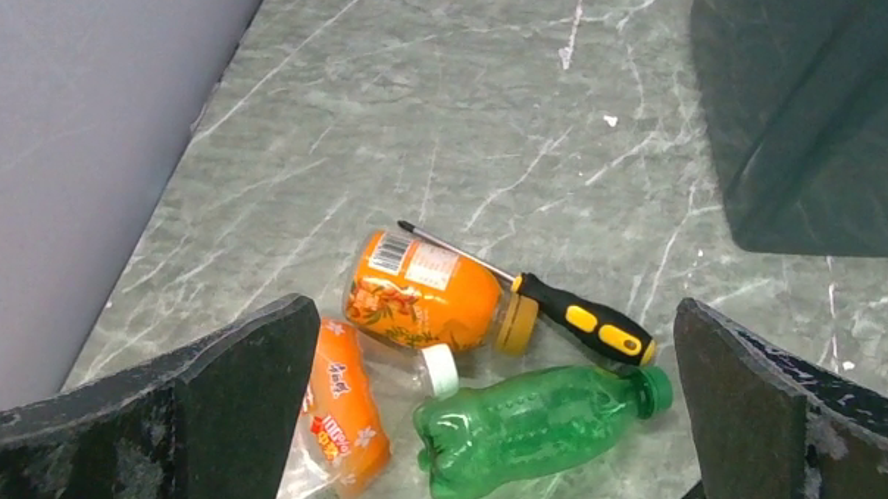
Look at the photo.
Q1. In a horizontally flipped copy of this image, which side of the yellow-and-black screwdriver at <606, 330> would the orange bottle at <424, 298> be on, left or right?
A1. Right.

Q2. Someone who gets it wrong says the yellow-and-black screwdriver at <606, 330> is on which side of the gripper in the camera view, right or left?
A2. Left.

